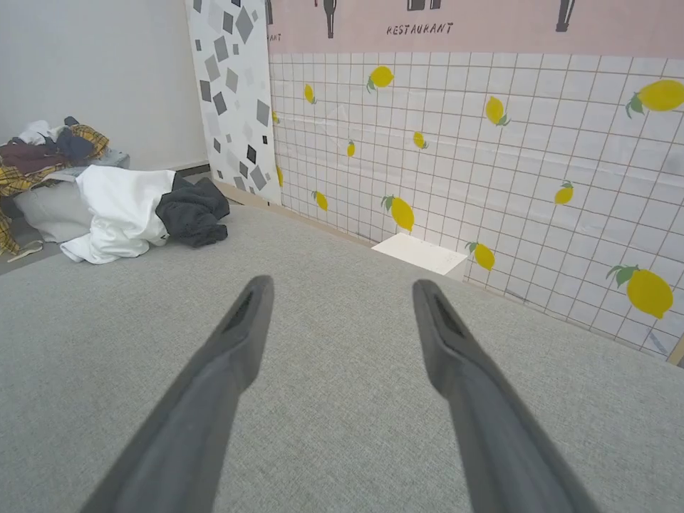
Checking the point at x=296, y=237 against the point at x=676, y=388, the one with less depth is the point at x=676, y=388.
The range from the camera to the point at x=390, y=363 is 11.5 inches.
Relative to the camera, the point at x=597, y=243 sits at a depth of 27.5 inches.
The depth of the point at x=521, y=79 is 27.0 inches.
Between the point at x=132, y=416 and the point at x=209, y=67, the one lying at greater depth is the point at x=209, y=67.
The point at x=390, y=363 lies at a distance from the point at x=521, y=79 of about 26.1 inches.
